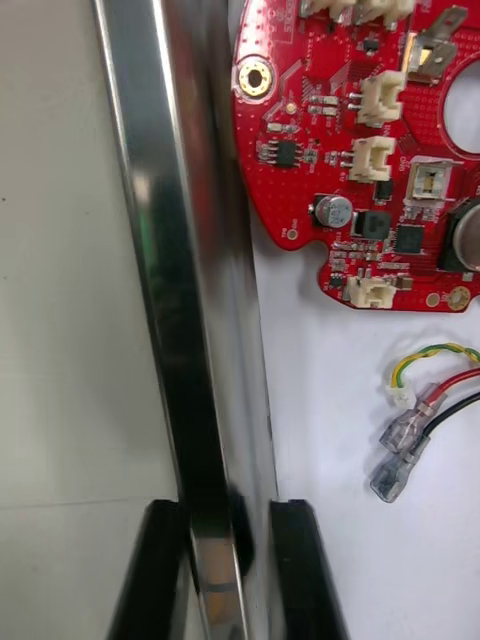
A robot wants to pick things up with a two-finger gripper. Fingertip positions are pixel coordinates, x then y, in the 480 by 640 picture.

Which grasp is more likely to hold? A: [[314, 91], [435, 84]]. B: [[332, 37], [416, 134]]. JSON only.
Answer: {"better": "A", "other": "slips"}

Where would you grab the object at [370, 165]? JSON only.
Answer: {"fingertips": [[307, 122], [437, 138]]}

